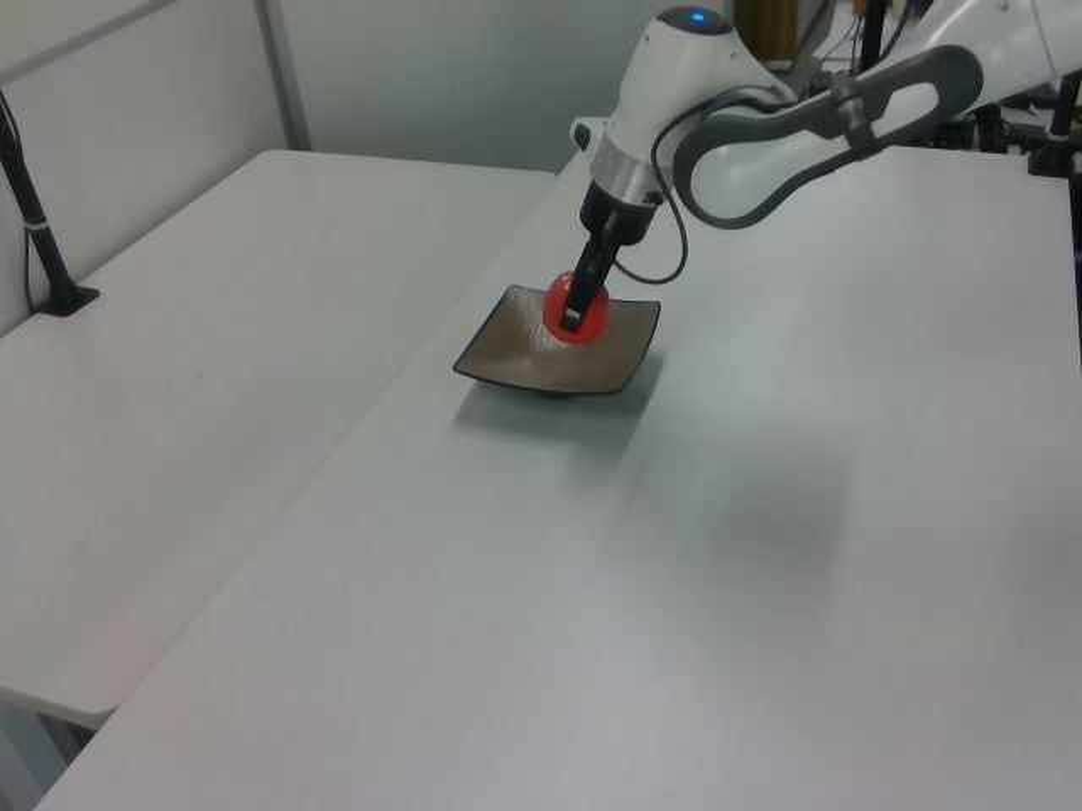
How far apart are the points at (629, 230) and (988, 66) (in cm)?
36.7
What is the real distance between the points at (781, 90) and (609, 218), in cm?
20.7
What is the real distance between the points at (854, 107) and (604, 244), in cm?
30.6
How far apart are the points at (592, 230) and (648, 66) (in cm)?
18.5
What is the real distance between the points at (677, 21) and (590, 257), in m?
0.255
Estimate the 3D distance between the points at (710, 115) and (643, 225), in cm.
16.3
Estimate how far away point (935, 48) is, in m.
0.825
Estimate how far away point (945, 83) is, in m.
0.825
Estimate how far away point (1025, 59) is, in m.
0.827
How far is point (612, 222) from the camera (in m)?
1.055
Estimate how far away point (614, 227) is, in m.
1.059
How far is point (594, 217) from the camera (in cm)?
106.3
